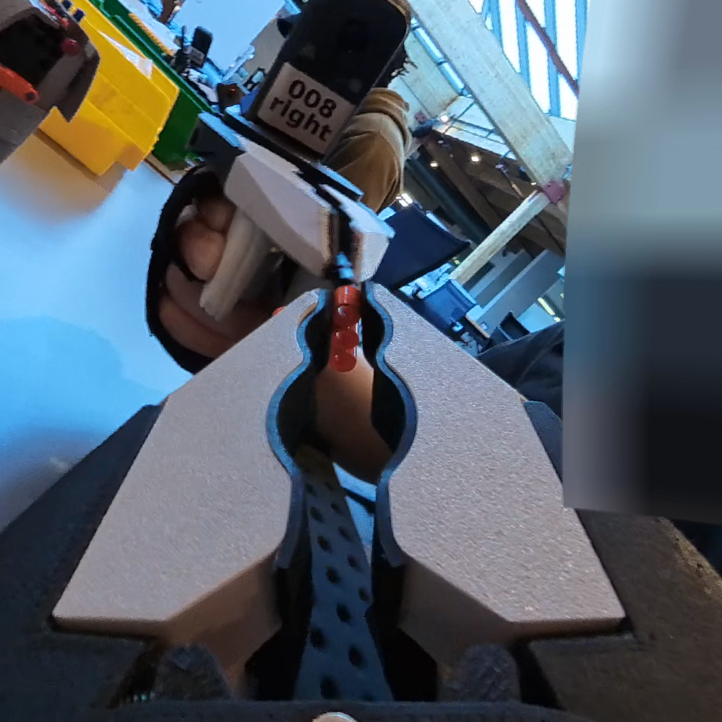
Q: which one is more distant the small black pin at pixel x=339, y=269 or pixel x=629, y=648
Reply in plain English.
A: I'd go with the small black pin at pixel x=339, y=269.
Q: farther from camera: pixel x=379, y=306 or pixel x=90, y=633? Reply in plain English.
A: Pixel x=379, y=306.
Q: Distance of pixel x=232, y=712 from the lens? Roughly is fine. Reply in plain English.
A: That's 0.05 m.
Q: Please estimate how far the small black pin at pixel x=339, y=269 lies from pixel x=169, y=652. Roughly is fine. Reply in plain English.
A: It comes to 0.11 m.
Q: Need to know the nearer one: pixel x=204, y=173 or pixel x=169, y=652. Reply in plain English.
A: Going with pixel x=169, y=652.
